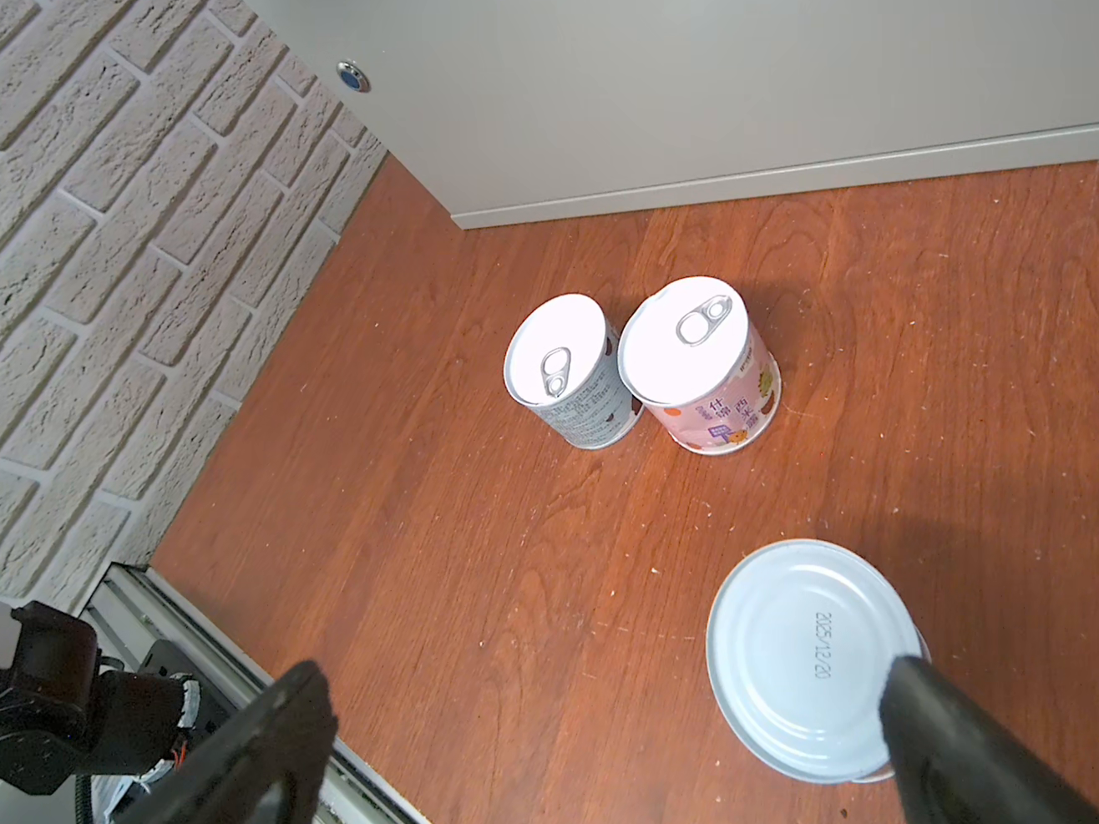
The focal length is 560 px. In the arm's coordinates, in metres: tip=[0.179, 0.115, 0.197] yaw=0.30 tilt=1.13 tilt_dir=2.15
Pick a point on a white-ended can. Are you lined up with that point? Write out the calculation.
White-ended can: pixel (810, 653)
Spot straight below the gripper: (801, 729)
Gap right in the picture ≈ 0.007 m
Gap up in the picture ≈ 0.022 m
Picture right, in the arm's axes = (cos(yaw), sin(yaw)) = (cos(0.30), sin(0.30)) = (0.955, 0.296)
Picture up, in the arm's axes = (-sin(yaw), cos(yaw)) = (-0.296, 0.955)
Move = gap right × picture right + gap up × picture up = 0.007 × (0.955, 0.296) + 0.022 × (-0.296, 0.955) = (0.000, 0.023) m
New position = tip + move = (0.179, 0.115) + (0.000, 0.023) = (0.179, 0.138) m
Length of the move = √(0.000² + 0.023²) = 0.023 m
Lined up (within 0.02 m)? 0.023 ≥ 0.02, so no
